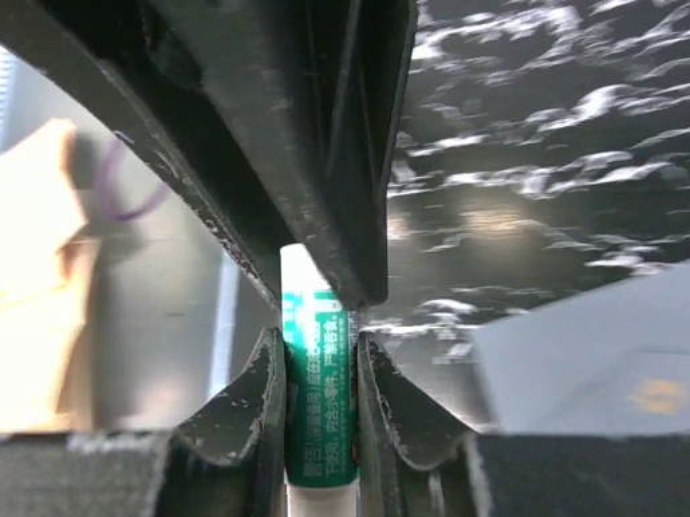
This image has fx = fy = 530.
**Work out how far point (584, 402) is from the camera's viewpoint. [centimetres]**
37.9 cm.

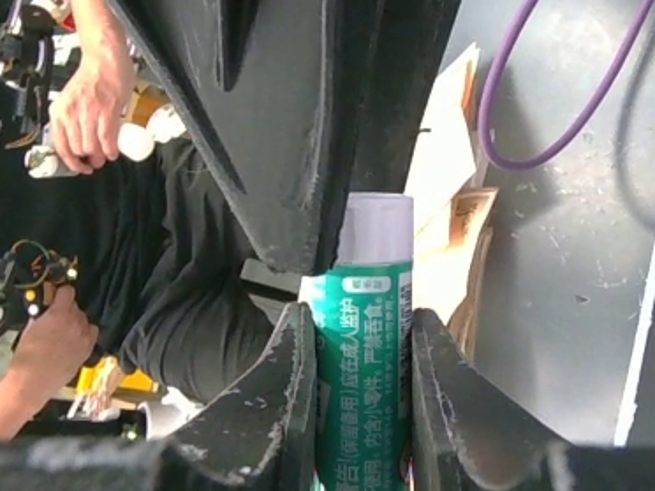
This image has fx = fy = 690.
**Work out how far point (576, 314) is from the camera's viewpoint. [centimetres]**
46.4 cm.

